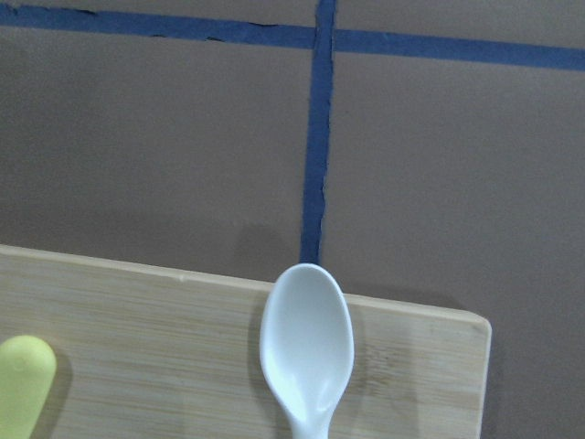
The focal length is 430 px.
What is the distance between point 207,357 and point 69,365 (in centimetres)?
5.2

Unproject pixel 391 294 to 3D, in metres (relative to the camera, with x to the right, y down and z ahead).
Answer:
(0.041, 0.031, 0.178)

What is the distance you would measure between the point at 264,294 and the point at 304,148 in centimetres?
6.4

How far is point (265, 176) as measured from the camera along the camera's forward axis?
7.19 inches

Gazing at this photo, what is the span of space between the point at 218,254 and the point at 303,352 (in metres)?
0.055

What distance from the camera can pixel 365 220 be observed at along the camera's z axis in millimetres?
181

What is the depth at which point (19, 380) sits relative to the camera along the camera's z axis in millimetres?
150

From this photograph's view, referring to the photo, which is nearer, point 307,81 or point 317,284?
point 317,284

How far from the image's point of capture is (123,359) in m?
0.159

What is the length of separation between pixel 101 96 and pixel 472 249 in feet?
0.565

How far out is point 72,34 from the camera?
0.185 metres

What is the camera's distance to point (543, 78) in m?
0.185

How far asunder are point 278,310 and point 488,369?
3.71 inches

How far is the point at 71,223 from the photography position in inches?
7.11

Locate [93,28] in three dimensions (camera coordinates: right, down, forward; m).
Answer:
(-0.087, -0.084, 0.185)

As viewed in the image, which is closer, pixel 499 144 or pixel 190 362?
pixel 190 362

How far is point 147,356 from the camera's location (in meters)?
0.160

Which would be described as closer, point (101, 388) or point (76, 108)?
point (101, 388)

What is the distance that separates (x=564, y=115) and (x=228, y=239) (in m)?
0.155

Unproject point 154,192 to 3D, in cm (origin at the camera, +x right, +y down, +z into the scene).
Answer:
(-5.9, -1.3, 18.2)

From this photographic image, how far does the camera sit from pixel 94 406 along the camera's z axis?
0.158 metres
